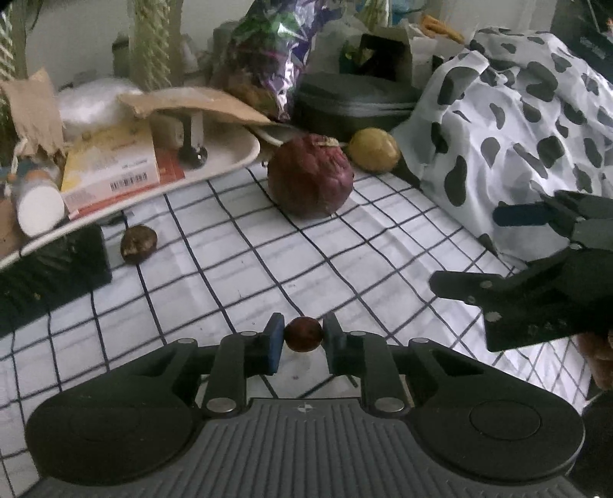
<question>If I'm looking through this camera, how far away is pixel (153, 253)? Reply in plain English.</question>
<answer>The range from the camera to pixel (153, 253) is 212 mm.</answer>
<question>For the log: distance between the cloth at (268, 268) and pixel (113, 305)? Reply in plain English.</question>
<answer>From the cloth at (268, 268) to pixel (113, 305) it is 126 mm.</answer>
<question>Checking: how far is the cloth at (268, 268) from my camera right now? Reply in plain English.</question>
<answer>Along the camera's viewing axis, the cloth at (268, 268) is 221 mm out.</answer>
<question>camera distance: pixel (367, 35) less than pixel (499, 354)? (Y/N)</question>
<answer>N</answer>
